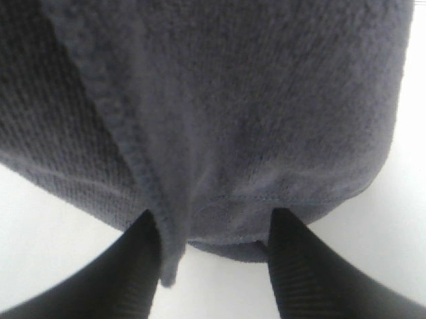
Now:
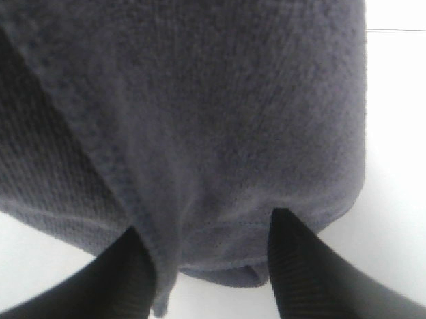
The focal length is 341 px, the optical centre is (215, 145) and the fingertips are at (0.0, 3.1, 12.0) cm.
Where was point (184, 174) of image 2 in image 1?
[201, 143]
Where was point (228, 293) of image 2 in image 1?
[238, 268]
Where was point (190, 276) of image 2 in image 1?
[201, 249]
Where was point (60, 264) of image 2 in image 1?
[71, 230]
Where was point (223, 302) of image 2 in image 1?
[232, 277]
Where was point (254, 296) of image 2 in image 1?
[263, 272]
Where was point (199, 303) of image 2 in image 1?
[208, 277]
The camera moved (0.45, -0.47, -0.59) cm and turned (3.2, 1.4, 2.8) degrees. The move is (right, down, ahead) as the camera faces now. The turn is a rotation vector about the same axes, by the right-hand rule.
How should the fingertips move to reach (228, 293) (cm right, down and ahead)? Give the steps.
In image 1: (238, 268)
Lens distortion: small
Corrected for the turn = (238, 268) rotated by (-3.2, -1.4, -2.8) degrees = (237, 289)
Parallax in x = 237 - 228 = 9 px, too small to triangulate
Estimated depth ≈ 19.9 cm
Right of the camera = (x - centre x) * depth / focal length = (228 - 215) * 19.9 / 341 = 0.8 cm
Down from the camera = (y - centre y) * depth / focal length = (293 - 145) * 19.9 / 341 = 8.6 cm
Offset = (right, down, depth) - fingertips = (0.8, 8.6, 19.9) - (0.0, 3.1, 12.0) = (0.8, 5.5, 7.9) cm
If I closed now, would that point be between the fingertips? no
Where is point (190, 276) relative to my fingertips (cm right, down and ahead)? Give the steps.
In image 1: (201, 249)
Lens distortion: small
Corrected for the turn = (201, 249) rotated by (-3.2, -1.4, -2.8) degrees = (198, 271)
Parallax in x = 198 - 190 = 8 px, too small to triangulate
Estimated depth ≈ 20.3 cm
Right of the camera = (x - centre x) * depth / focal length = (190 - 215) * 20.3 / 341 = -1.5 cm
Down from the camera = (y - centre y) * depth / focal length = (276 - 145) * 20.3 / 341 = 7.8 cm
Offset = (right, down, depth) - fingertips = (-1.5, 7.8, 20.3) - (0.0, 3.1, 12.0) = (-1.5, 4.7, 8.3) cm
If I closed now, would that point be between the fingertips? no
